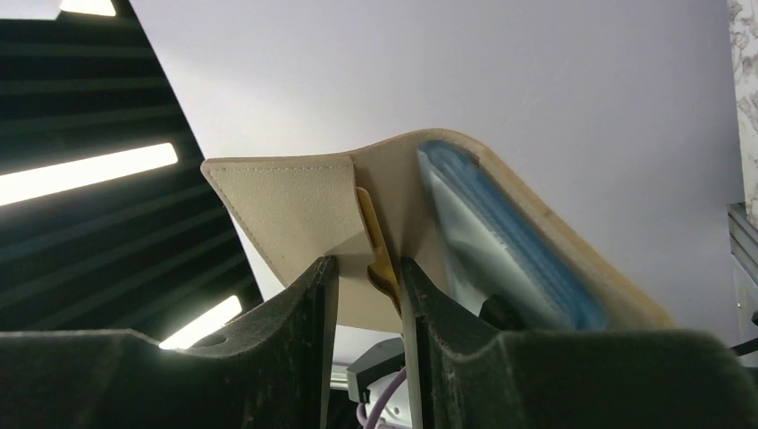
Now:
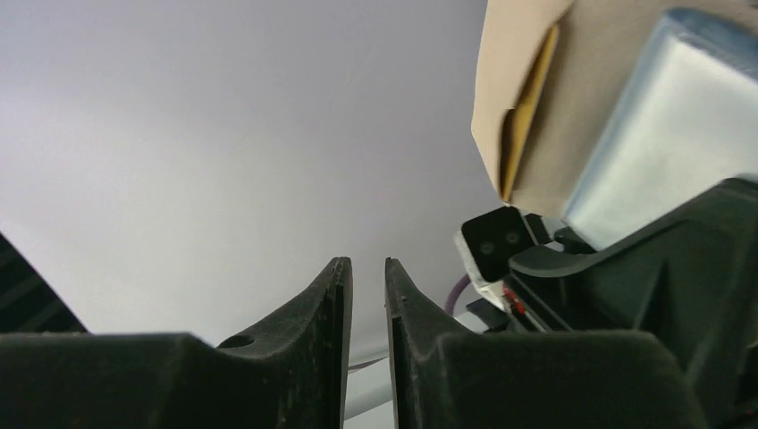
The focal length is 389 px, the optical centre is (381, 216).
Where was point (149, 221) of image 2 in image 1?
hidden
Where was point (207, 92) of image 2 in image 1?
[391, 102]
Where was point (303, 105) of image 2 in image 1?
[475, 123]
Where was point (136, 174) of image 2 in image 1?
hidden
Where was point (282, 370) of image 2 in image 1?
on the gripper
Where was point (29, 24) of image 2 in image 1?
[273, 39]
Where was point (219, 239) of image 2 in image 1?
hidden
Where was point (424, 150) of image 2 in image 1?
[596, 186]
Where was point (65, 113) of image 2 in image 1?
[281, 108]
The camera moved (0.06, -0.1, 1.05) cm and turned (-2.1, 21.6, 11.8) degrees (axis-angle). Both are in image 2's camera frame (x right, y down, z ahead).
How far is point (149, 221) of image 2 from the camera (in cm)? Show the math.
Match in image 1: hidden, so can't triangulate
Depth by eye ~ 66.9 cm
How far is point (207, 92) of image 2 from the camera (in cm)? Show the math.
Match in image 1: (391, 102)
Lens distortion: small
Corrected for the turn = (391, 102) rotated by (2.1, -21.6, -11.8) degrees = (210, 93)
Parallax in x = 210 - 207 = 3 px, too small to triangulate
Depth by eye ~ 56.9 cm
